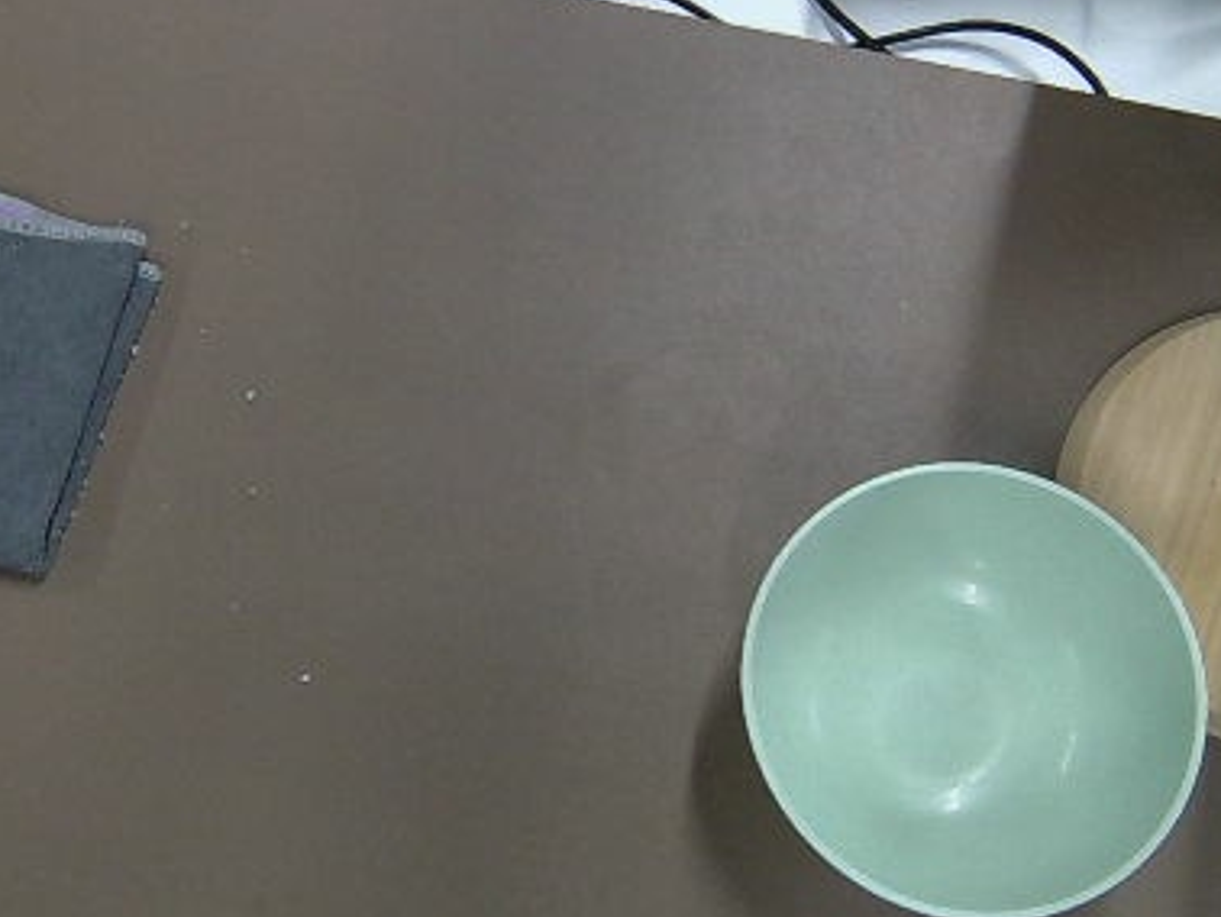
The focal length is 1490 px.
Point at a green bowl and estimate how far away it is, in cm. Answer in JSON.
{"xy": [970, 650], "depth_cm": 47.7}
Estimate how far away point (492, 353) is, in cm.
52.2
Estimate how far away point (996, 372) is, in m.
0.515
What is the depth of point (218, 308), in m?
0.529
